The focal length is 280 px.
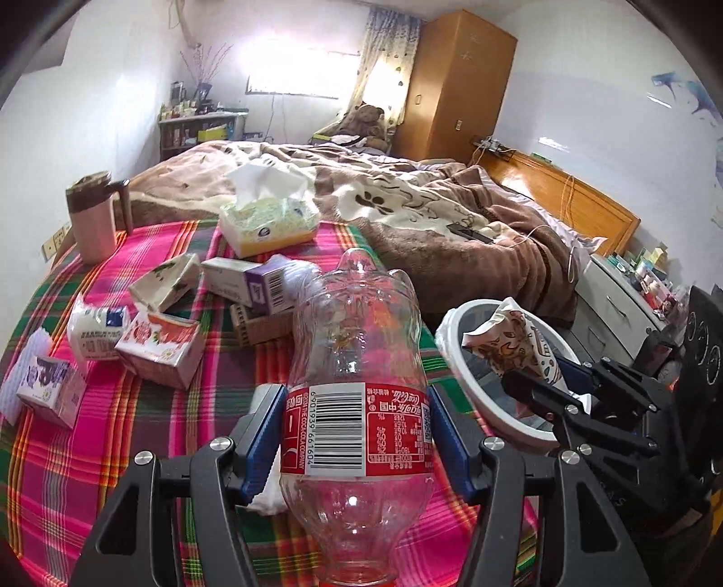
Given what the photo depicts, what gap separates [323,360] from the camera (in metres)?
0.095

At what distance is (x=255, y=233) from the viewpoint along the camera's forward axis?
1.108 feet

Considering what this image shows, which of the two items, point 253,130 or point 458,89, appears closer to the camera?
point 458,89

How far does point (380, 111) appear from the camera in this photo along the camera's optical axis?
2043mm

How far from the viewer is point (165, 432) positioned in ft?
0.539

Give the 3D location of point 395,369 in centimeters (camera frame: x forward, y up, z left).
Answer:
(9.5, -1.8, -1.3)

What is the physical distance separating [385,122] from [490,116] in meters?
0.992

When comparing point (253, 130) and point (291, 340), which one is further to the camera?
point (253, 130)

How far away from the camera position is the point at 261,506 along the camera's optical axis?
0.419 feet

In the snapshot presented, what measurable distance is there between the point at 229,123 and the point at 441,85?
1.674 m

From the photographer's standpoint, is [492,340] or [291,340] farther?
[291,340]

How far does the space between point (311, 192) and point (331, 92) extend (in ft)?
6.888

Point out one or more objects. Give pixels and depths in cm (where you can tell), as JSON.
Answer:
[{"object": "purple-ended box", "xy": [243, 284], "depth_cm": 22.8}, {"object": "tissue box", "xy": [267, 220], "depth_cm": 35.0}, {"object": "packet", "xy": [510, 343], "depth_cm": 14.9}, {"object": "plaid tablecloth", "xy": [91, 452]}, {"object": "pink mug", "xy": [92, 220]}, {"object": "clear plastic cola bottle", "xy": [357, 361]}]

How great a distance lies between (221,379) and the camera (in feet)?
0.706

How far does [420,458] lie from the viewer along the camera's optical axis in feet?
0.267

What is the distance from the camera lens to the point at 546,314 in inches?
33.87

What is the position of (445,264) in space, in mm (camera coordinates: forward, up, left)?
(654, 130, -212)

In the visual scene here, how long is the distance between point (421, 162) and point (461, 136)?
415mm
